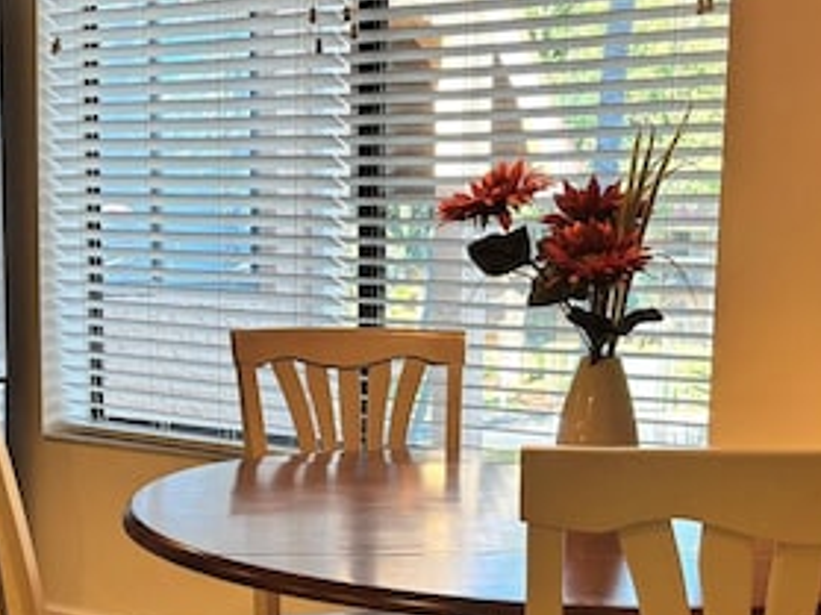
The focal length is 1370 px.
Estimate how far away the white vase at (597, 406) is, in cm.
190.9
